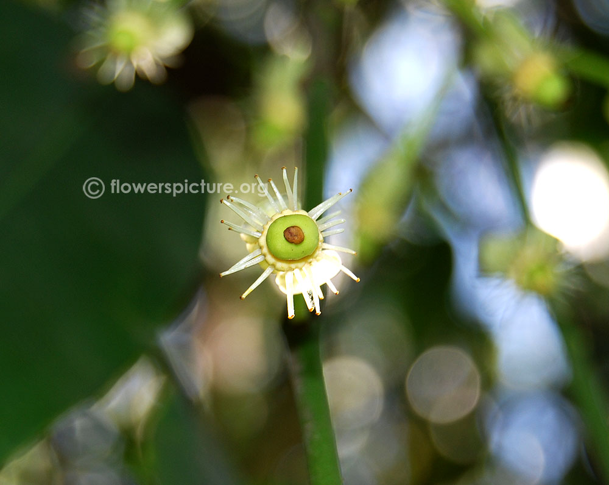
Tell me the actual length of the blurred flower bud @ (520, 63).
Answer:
1.1 cm.
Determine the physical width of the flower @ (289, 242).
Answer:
1.2 cm.
